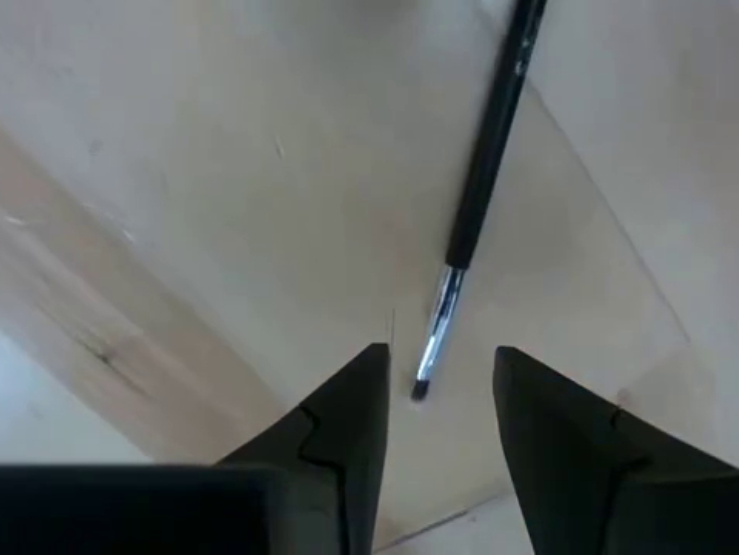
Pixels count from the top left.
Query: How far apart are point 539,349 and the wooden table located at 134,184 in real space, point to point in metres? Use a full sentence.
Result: Measured point to point, point 539,349 and the wooden table located at 134,184 are 0.104 meters apart.
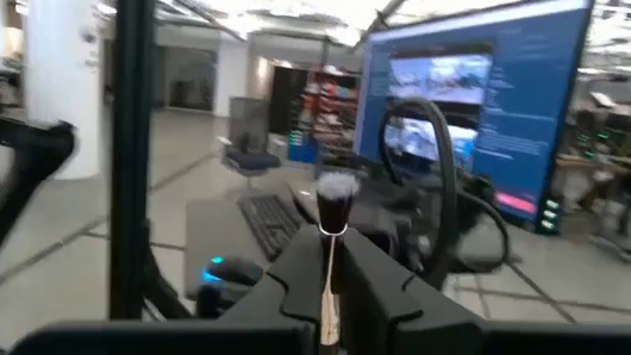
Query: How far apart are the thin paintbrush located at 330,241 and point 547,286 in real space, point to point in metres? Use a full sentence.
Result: Measured point to point, the thin paintbrush located at 330,241 and point 547,286 are 3.783 meters apart.
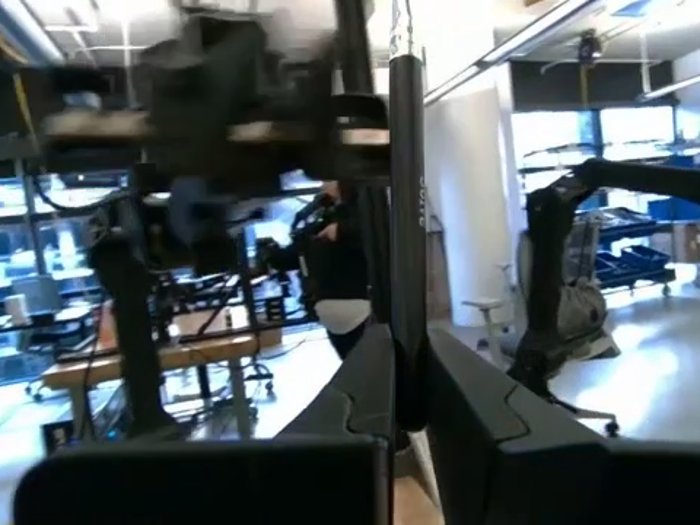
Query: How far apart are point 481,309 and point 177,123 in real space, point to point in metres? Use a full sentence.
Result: Measured point to point, point 481,309 and point 177,123 are 2.167 meters apart.
